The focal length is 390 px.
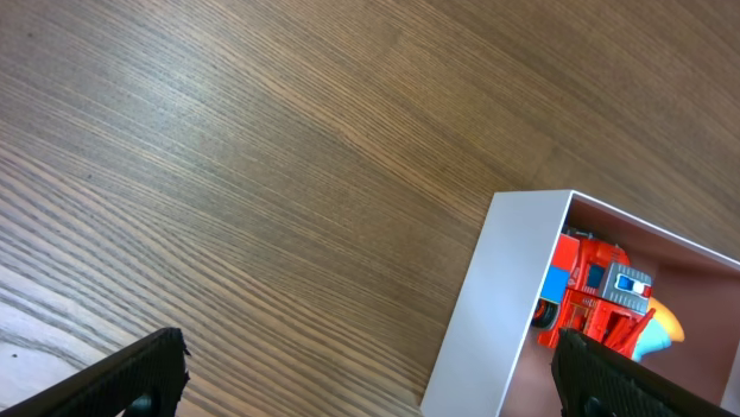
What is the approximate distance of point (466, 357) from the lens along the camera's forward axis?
271mm

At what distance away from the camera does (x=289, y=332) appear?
28.9 cm

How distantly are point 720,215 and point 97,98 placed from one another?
54.9 cm

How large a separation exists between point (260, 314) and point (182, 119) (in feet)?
0.496

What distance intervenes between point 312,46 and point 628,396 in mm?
286

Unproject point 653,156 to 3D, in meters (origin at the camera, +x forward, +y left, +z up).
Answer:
(0.357, -0.266, 0.049)

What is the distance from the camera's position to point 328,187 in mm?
294

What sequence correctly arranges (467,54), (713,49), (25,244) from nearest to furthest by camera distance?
(25,244), (467,54), (713,49)

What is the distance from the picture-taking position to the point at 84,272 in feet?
0.856

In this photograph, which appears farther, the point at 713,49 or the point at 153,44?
the point at 713,49

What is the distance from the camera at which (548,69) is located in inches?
13.07

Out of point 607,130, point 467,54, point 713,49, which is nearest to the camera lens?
point 467,54

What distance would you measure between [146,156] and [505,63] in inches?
11.35

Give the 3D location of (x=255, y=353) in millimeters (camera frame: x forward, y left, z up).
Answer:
(285, 85, -108)

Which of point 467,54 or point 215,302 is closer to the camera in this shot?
point 215,302

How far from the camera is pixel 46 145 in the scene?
256 mm

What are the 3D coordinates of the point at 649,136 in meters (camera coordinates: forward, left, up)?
(0.355, -0.260, 0.068)

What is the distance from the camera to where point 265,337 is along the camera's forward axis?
28.6 centimetres

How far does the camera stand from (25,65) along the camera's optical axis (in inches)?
9.95

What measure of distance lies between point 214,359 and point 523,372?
9.98 inches

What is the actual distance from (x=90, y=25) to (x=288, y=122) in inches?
5.68

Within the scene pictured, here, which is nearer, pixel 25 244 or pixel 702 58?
pixel 25 244

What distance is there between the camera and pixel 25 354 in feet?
0.836
